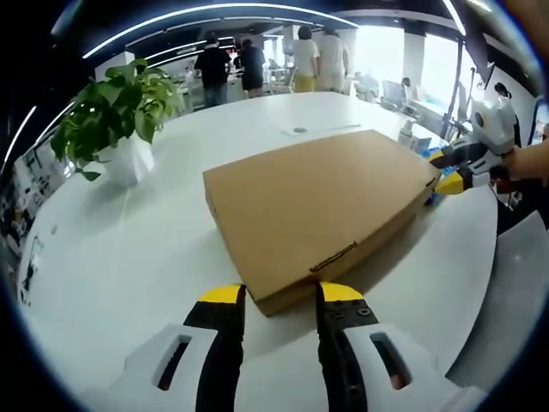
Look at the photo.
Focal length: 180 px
Query: I want the one farther from the camera, the shoe box at (319, 199) or the surface at (270, 97).
Result: The surface at (270, 97).
Query: I want the one farther from the camera, the surface at (231, 291) or the white table at (129, 249).
Result: The white table at (129, 249).
Query: I want the one farther from the camera, the surface at (249, 118) or the surface at (415, 101).
Result: The surface at (415, 101).
